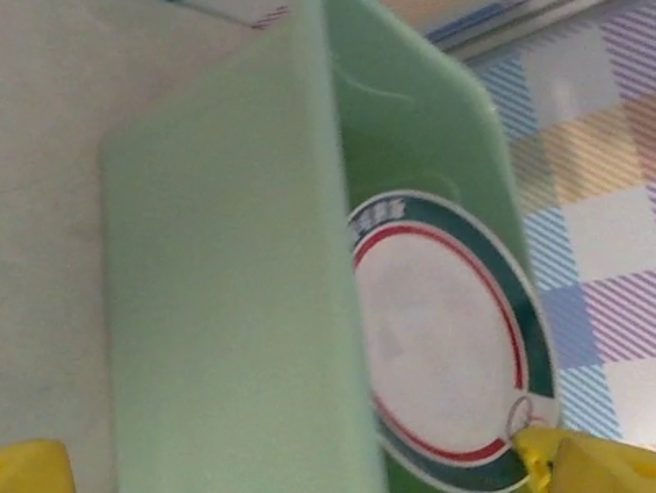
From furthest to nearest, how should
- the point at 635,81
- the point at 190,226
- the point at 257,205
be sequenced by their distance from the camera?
the point at 635,81 → the point at 190,226 → the point at 257,205

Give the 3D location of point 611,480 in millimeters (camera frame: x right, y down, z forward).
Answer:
(34, 28, 78)

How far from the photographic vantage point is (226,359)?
0.31 meters

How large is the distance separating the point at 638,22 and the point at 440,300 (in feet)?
1.47

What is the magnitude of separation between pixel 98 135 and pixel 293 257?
0.671 feet

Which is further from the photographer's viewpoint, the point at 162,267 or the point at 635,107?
the point at 635,107

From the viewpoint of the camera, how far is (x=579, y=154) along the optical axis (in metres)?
0.70

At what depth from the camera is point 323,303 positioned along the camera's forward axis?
0.27 metres

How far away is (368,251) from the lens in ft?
1.23

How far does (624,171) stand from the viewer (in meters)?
0.68

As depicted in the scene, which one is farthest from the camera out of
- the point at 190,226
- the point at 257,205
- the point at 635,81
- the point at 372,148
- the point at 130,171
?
the point at 635,81

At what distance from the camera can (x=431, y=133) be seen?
490 mm

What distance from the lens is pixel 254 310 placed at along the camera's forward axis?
0.30m

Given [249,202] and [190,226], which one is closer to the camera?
[249,202]

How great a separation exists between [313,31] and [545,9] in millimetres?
488

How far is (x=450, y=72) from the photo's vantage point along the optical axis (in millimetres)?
431

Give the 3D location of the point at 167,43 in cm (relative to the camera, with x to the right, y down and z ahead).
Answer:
(-12.5, -15.8, 49.0)

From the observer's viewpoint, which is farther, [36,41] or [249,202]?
[36,41]

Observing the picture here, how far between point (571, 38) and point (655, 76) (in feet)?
0.31

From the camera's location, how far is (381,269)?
38.3 cm

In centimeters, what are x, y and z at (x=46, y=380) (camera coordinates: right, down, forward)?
(-15.5, 7.4, 34.8)

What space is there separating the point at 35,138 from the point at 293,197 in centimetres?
18.9

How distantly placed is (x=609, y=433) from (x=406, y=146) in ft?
1.37
